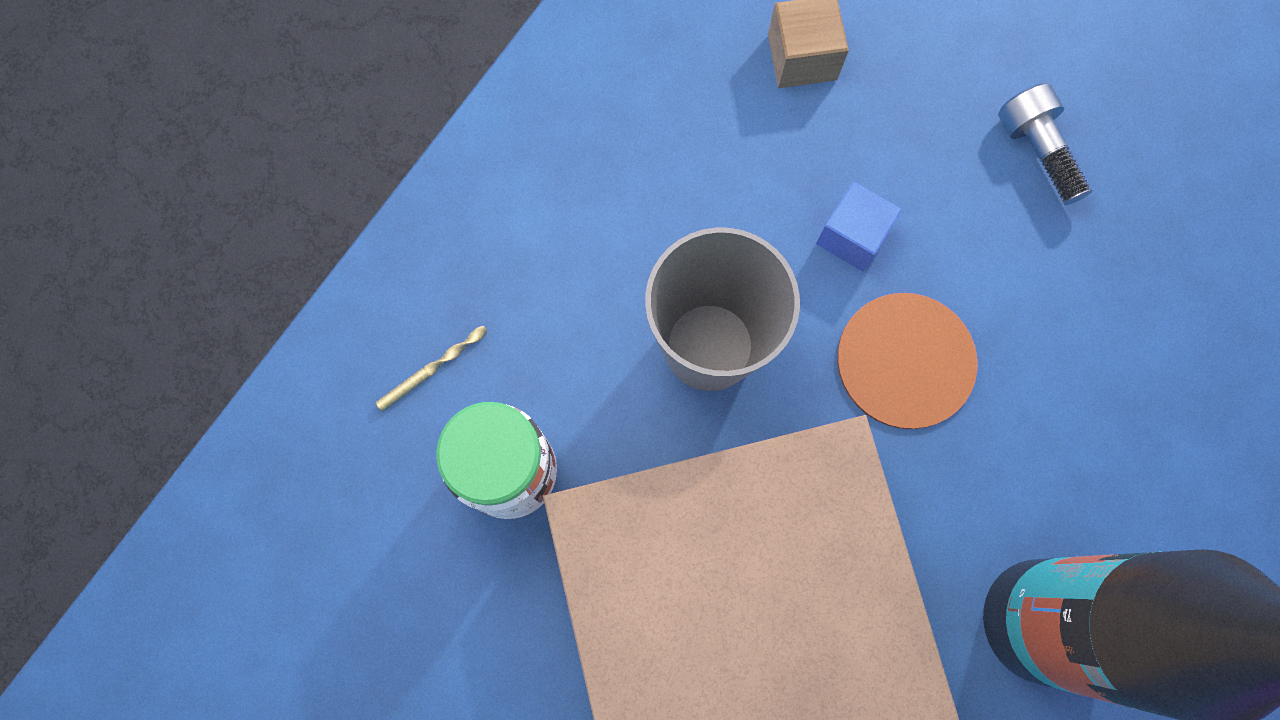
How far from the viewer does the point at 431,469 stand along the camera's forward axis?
25.00 inches

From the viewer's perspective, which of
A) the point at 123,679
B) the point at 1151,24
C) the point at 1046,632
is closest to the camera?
the point at 1046,632

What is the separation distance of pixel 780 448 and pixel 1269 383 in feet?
1.121

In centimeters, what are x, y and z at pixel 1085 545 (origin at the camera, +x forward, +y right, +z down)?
(62.3, 28.3, 11.8)

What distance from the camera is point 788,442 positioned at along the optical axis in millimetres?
575

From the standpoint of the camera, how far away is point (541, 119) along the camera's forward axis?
0.689 metres

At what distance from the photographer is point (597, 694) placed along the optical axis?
0.544m

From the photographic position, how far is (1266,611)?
0.379 m

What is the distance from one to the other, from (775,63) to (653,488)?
1.047 ft

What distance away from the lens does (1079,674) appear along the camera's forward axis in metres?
0.493

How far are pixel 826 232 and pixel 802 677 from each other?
27.8 cm

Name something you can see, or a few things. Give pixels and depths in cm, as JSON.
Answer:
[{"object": "coaster", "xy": [907, 361], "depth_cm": 64.6}]

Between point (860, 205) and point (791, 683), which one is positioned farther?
point (860, 205)

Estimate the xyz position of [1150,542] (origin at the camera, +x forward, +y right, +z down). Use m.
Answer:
(0.624, 0.324, 0.116)

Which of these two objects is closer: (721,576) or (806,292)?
(721,576)

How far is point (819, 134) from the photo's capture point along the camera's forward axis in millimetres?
686

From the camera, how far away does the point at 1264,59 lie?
2.290 ft

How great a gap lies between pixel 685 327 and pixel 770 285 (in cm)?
8.8
